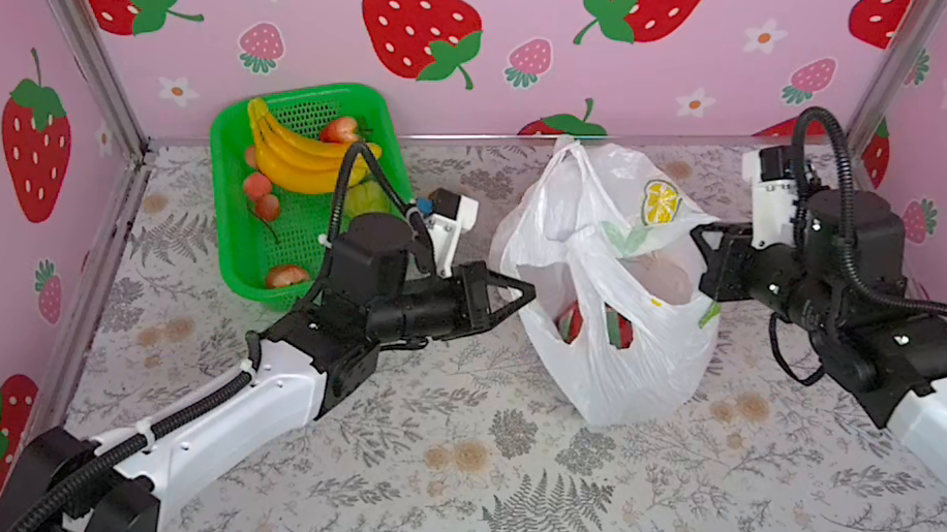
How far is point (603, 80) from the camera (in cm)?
118.6
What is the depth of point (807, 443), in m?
0.92
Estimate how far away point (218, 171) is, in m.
1.08
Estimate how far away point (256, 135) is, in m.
1.14
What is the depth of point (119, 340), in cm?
101.1
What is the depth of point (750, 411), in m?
0.94
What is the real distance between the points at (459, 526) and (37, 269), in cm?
64.3
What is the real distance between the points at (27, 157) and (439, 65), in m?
0.59
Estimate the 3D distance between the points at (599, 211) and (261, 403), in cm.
43.0
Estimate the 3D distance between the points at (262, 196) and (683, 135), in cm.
70.4
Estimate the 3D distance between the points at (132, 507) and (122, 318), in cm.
66.0
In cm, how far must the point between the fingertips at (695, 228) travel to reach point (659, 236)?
3.7
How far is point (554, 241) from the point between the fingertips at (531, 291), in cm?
6.2
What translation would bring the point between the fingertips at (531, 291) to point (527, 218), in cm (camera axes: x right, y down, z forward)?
-0.5, -7.6, -0.6
